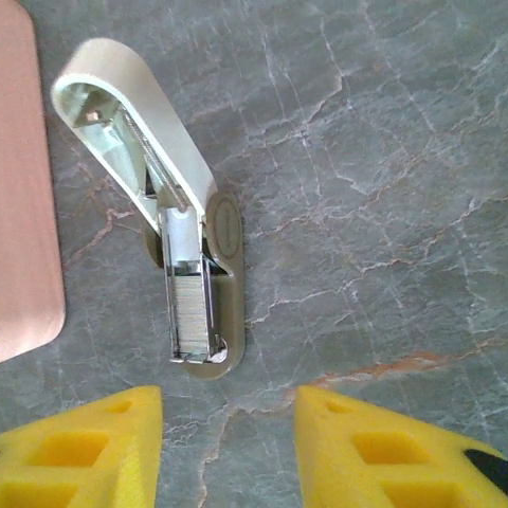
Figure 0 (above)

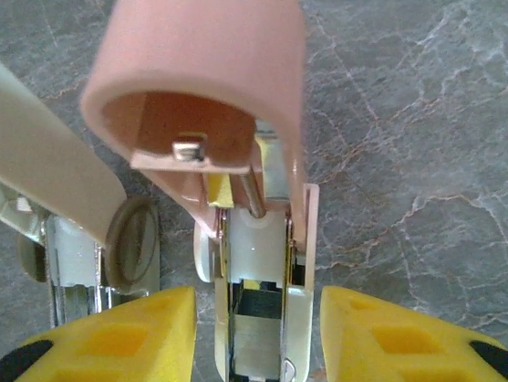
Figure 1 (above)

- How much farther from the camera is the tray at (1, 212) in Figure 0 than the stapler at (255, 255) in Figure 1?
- 73 millimeters.
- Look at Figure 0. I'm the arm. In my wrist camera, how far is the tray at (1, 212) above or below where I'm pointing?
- Up 17 millimeters.
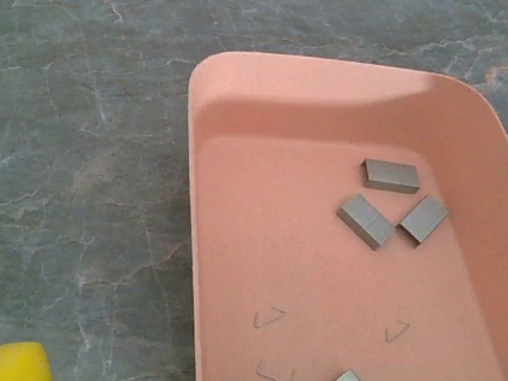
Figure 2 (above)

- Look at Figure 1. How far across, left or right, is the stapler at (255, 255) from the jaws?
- Left 1 millimeter.
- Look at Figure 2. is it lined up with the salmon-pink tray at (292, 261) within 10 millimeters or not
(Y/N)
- N.
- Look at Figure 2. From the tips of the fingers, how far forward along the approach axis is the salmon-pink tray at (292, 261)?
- About 88 millimeters.
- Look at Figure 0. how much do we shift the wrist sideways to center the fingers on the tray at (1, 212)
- Left 87 millimeters.
